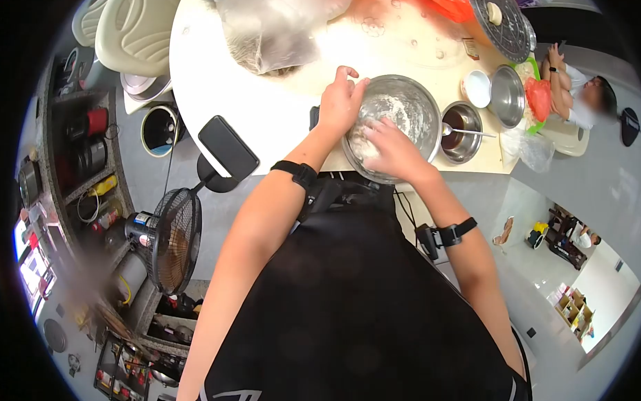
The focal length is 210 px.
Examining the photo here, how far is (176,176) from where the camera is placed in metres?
1.25

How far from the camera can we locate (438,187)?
0.34m

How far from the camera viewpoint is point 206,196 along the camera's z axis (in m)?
1.34

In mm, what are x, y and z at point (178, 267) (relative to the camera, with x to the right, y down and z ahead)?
(-378, 171, 446)

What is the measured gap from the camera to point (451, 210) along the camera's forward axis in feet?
1.06

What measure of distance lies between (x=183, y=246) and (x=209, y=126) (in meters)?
0.36

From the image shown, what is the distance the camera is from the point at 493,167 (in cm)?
59.2

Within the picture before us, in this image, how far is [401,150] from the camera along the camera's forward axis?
0.36 meters

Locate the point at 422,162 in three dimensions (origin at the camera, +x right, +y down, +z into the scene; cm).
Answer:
(18.5, -7.0, 35.0)

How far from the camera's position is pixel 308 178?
1.020 feet

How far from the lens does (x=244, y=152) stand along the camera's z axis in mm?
475

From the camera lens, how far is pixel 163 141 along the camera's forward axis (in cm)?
97.8

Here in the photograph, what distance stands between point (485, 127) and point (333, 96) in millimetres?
539

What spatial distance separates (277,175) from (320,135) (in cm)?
10.3

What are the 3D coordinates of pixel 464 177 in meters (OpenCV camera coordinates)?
(1.152, -0.191, 1.423)

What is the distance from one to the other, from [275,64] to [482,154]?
0.69 m

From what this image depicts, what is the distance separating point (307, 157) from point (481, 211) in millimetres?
2021
